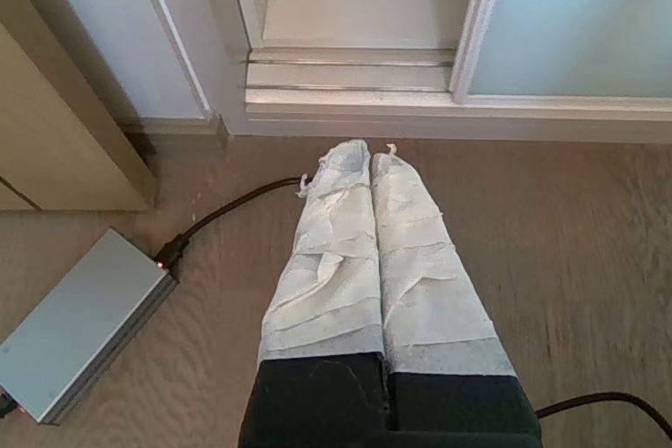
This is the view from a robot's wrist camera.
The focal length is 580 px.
width of the grey box in scene: 11.1 centimetres
real length of the grey box: 21.4 centimetres
the grey box depth (from camera): 67.2 centimetres
